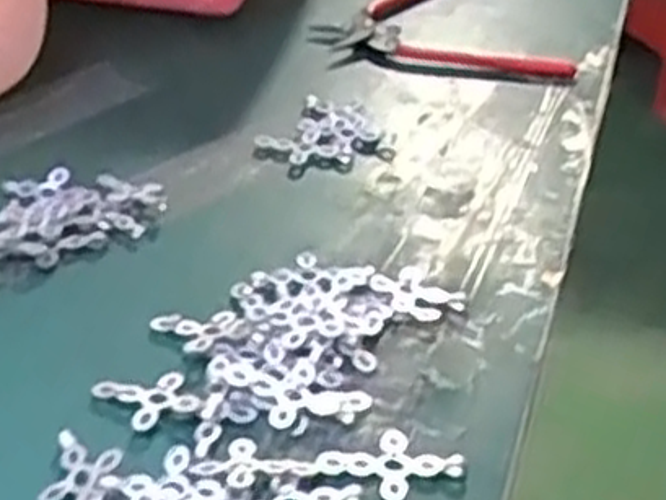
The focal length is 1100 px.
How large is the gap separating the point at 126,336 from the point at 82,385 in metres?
0.03

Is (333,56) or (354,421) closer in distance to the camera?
(354,421)

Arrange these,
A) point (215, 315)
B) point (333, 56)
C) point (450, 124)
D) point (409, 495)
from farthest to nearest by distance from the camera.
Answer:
point (333, 56) > point (450, 124) > point (215, 315) > point (409, 495)

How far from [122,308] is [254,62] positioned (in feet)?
0.67

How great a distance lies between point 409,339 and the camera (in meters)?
0.43

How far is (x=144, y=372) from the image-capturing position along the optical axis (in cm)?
42.1

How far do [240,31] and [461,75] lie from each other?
0.13 meters

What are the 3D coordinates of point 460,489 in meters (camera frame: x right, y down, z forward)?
(0.043, 0.080, 0.376)

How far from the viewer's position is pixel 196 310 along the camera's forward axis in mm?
449

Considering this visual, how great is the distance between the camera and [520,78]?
59.7cm

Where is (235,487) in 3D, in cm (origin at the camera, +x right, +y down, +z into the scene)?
(-3.2, 7.9, 36.7)

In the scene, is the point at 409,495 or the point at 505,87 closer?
the point at 409,495

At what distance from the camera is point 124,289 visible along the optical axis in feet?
1.51

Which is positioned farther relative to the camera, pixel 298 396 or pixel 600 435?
pixel 600 435

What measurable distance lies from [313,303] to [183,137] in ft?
0.48

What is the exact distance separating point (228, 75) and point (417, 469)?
0.28 m

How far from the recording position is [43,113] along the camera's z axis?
0.56 meters

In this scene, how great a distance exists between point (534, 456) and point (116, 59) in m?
0.77

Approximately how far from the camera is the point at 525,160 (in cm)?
52.8

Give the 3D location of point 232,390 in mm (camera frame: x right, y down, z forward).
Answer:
(-37, 51, 403)

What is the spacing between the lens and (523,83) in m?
0.59

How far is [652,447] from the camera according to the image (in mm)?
1287

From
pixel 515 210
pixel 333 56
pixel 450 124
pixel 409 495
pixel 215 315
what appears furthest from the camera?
pixel 333 56
